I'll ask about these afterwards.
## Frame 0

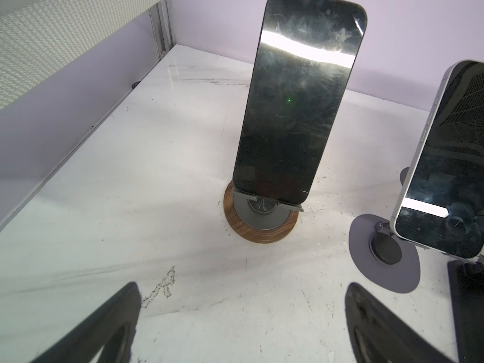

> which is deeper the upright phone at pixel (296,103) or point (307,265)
Point (307,265) is the more distant one.
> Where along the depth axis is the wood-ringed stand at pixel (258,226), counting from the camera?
It's roughly 23.4 centimeters from the lens.
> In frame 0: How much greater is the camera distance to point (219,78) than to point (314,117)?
by 22.7 centimeters
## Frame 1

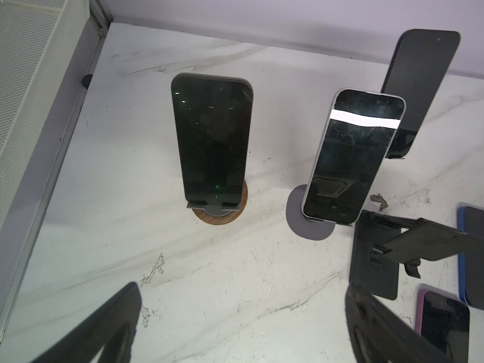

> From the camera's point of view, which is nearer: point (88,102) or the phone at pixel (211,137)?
Closer: the phone at pixel (211,137)
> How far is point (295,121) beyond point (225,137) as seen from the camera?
16.9 centimeters more distance.
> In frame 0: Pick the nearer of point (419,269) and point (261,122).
Point (261,122) is the nearer one.
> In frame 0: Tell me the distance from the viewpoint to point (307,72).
About 15.2 centimeters from the camera.
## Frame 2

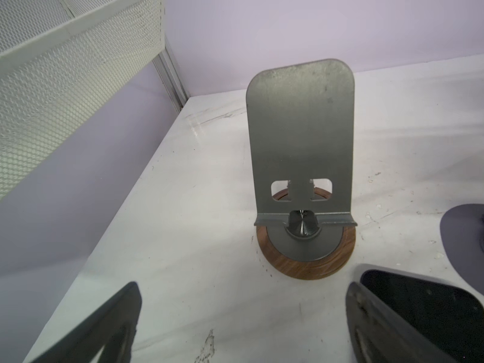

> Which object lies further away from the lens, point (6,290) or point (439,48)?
Point (439,48).
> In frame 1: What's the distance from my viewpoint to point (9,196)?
It's 18.2 centimeters away.
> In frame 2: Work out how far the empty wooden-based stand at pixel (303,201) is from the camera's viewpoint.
It's about 14.7 centimeters away.
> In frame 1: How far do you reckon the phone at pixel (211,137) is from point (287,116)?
Straight line: 21.7 centimeters.
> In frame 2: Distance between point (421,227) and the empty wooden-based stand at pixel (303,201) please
Straight line: 12.2 centimeters.
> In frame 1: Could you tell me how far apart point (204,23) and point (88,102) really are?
Estimated: 26.8 centimeters.
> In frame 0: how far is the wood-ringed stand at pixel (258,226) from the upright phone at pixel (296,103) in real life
roughly 13.1 centimeters
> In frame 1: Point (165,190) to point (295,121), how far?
About 25.3 centimeters, straight-line.
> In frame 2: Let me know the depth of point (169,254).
Depth: 23.0 centimeters.
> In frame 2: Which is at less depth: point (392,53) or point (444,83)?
Point (444,83) sits closer.
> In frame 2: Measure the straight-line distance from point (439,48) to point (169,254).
The distance is about 51.5 centimeters.
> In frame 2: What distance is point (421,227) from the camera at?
It's about 18.0 centimeters away.
